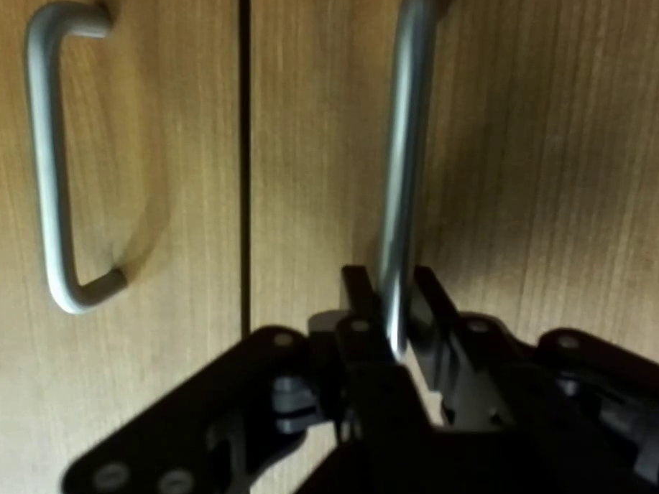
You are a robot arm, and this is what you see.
camera-to-door seen at 587,166 distance - 16.2 cm
straight-line distance the door seen at 587,166 to the handle seen at 406,129 - 6.0 cm
less depth (the surface at 351,218 vs the handle seen at 406,129) - the handle seen at 406,129
the surface at 42,109 vs the surface at 585,460 closest - the surface at 585,460
the surface at 6,34 vs the surface at 629,418 nearer - the surface at 629,418
